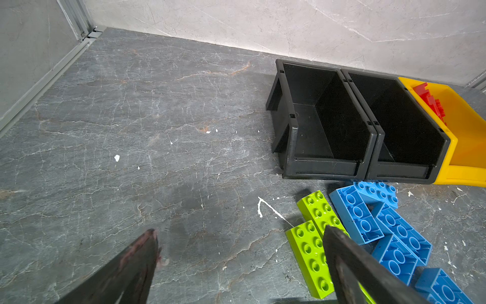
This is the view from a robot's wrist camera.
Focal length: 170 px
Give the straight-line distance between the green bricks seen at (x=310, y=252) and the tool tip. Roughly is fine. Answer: Looks like 14 centimetres.
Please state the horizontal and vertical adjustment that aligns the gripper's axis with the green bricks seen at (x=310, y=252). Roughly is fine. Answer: Move 8 centimetres to the right and 10 centimetres down.
